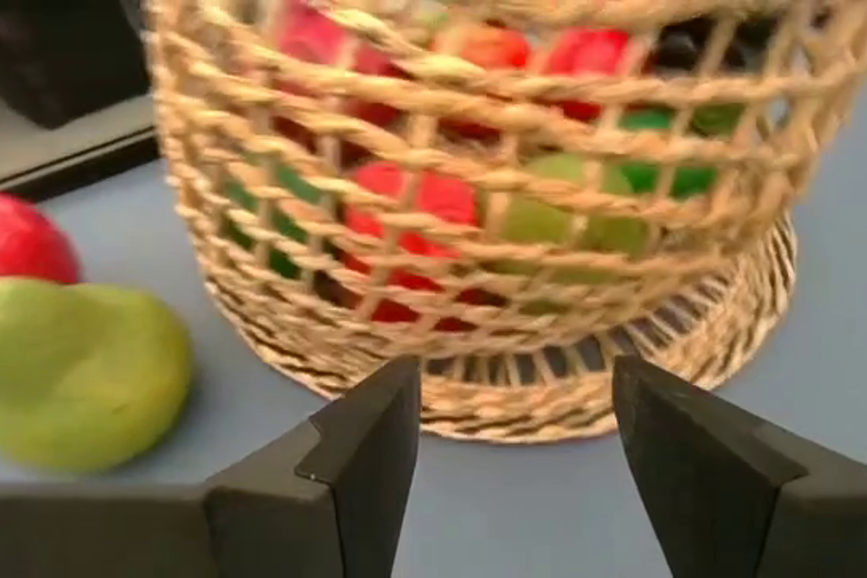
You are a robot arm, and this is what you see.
**Question:** Spin the picture half a turn in its own plane. Which side of the red fruit located at (5,241) is the red apple located at (594,47) on then, left or right?
**Answer:** left

**Question:** Suppose we store range-from-camera for the red fruit located at (5,241) and the red apple located at (594,47). Which gets the minimum of the two ranges, the red apple located at (594,47) or the red fruit located at (5,241)?
**Answer:** the red apple

**Question:** Want the red apple located at (594,47) farther from the image centre? Push it from which side, left or right?
**Answer:** left

